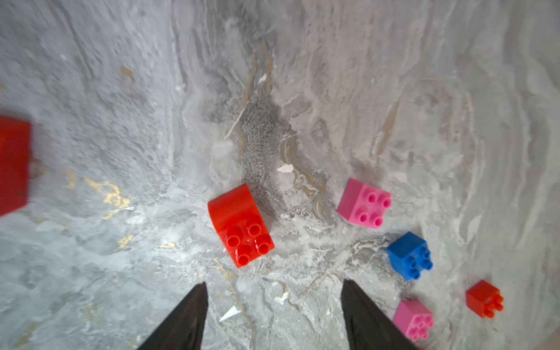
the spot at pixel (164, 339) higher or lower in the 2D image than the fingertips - Lower.
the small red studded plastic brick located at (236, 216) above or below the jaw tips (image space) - Above.
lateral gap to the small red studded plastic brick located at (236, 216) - Left by 2.6 centimetres.
